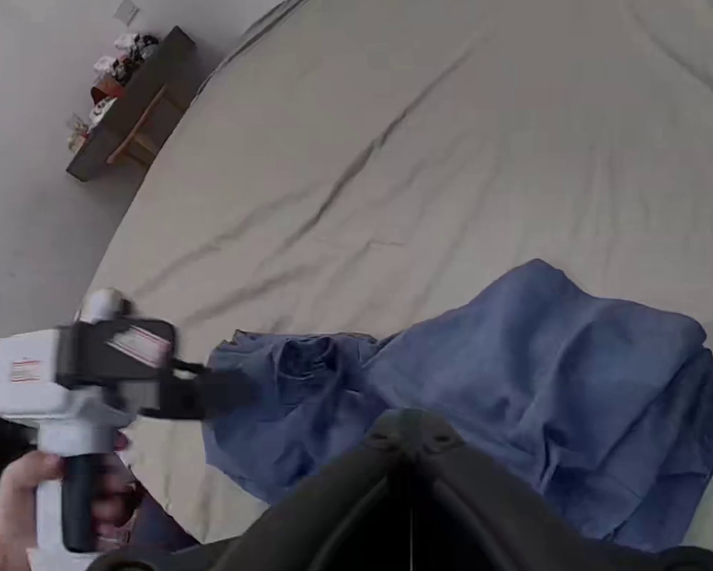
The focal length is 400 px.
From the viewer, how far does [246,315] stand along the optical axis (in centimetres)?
49.1

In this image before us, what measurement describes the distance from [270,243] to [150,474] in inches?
14.14

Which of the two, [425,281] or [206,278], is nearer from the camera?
[425,281]

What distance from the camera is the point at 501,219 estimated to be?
12.64 inches

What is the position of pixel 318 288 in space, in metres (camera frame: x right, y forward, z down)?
(-0.040, 0.428, 0.004)

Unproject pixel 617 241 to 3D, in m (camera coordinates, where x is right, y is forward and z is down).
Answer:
(0.187, 0.249, -0.029)

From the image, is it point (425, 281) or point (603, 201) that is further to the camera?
point (425, 281)

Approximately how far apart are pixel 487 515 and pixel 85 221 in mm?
2659

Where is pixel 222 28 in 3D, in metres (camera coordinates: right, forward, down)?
(-0.635, 1.508, -1.117)

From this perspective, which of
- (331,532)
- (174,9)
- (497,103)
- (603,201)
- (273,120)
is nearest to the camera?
(331,532)

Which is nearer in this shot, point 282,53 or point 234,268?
point 234,268

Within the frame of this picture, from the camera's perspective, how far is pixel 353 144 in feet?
1.669

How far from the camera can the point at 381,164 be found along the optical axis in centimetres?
45.5

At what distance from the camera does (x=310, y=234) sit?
478 millimetres

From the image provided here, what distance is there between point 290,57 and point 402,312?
806 mm

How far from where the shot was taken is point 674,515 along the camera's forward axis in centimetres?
15.3

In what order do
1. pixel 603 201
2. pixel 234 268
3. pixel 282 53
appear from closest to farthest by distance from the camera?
1. pixel 603 201
2. pixel 234 268
3. pixel 282 53

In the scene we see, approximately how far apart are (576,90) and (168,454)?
2.071ft

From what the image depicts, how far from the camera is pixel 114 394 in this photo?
0.260 meters

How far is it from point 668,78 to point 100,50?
8.470 feet

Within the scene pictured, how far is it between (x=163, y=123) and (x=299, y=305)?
1.607 m

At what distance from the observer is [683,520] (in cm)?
15.0

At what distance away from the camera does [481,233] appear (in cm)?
32.9
